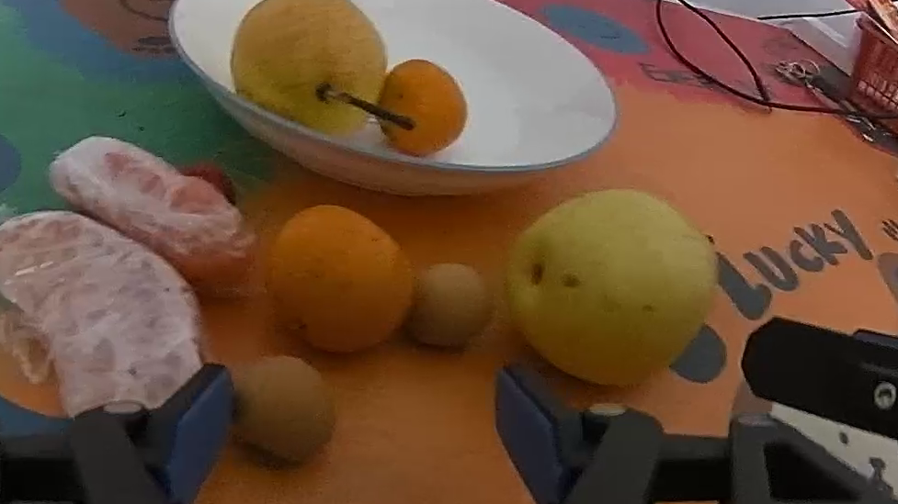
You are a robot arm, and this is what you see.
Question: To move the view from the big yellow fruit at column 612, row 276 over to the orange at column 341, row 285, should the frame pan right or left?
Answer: left

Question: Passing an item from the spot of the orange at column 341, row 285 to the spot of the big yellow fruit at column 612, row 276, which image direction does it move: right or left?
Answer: right

